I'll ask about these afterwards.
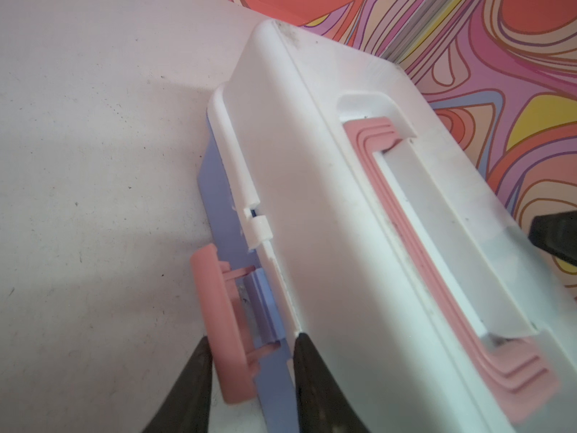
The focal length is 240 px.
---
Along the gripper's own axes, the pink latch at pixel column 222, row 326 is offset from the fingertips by 10 millimetres left, 16 millimetres up and 2 millimetres back.
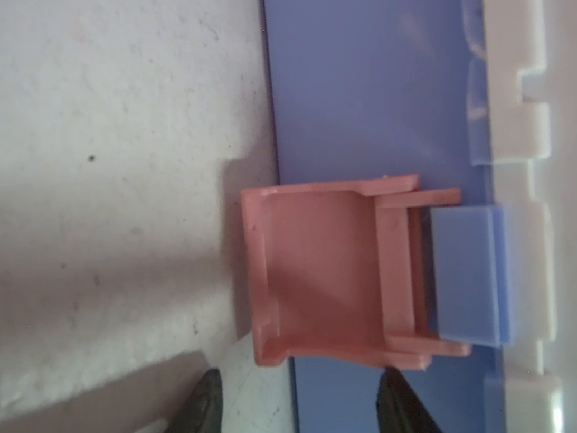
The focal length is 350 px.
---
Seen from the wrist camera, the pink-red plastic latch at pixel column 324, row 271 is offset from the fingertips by 9 millimetres right.
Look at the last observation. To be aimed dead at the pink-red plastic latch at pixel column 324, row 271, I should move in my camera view up.
